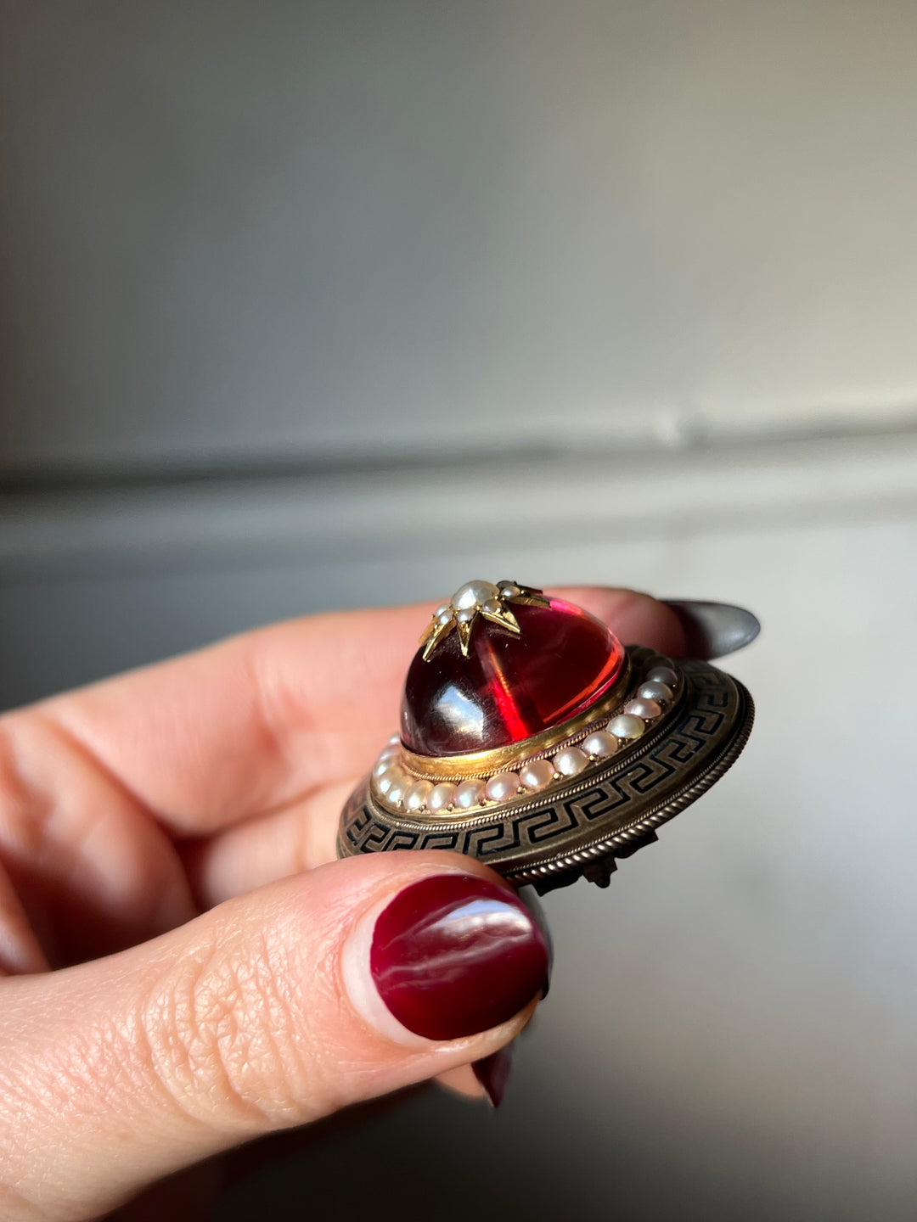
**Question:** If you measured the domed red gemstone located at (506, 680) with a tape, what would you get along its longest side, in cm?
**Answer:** 2 cm

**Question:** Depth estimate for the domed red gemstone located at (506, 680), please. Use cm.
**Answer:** 11 cm

